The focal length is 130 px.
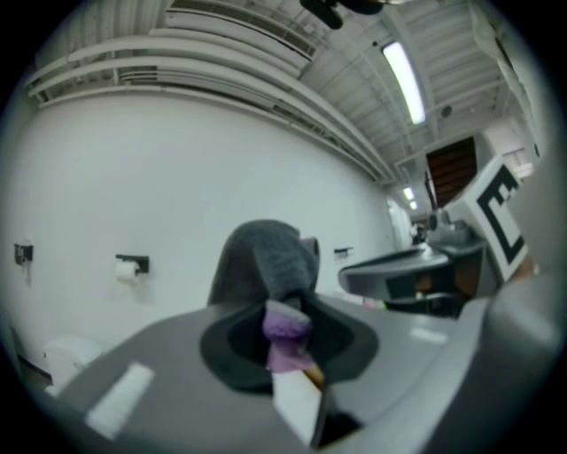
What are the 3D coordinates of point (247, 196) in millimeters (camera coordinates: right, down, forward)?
(-263, -226, 951)

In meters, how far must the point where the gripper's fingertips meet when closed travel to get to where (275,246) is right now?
0.042

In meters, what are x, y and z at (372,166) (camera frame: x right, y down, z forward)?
(1.760, -1.204, 2.225)

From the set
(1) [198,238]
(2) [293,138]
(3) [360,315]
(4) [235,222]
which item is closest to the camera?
(3) [360,315]

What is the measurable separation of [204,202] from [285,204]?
635 mm

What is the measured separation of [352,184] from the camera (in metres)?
1.959

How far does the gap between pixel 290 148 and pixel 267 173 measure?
49.7cm

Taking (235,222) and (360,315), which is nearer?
(360,315)

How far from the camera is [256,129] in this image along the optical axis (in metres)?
1.122

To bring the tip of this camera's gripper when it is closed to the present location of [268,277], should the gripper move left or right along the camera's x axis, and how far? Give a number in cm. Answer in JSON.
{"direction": "left", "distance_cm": 1.9}

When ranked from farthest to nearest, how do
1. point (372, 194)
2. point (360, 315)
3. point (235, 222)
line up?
1. point (372, 194)
2. point (235, 222)
3. point (360, 315)

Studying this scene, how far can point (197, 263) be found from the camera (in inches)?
27.16

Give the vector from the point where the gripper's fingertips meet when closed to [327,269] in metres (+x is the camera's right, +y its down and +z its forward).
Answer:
(0.428, 0.364, 1.148)

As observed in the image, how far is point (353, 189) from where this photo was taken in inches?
76.23

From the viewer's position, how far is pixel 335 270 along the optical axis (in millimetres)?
1320

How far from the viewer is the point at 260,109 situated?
3.485 ft

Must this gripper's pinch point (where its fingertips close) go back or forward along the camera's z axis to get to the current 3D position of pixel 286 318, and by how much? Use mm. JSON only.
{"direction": "back", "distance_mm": 31}

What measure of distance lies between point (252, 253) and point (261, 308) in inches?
1.61

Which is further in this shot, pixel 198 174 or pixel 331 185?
pixel 331 185

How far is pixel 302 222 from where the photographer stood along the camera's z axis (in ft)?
3.913

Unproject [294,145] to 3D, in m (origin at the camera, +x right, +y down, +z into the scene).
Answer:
(0.126, -0.917, 1.369)

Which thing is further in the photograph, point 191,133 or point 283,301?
point 191,133

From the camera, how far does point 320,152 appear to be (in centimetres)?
163.9

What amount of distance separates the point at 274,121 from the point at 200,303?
1814mm

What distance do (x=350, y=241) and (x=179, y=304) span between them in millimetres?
1771

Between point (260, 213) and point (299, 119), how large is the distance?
1.320 metres

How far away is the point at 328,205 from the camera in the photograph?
1.463 m
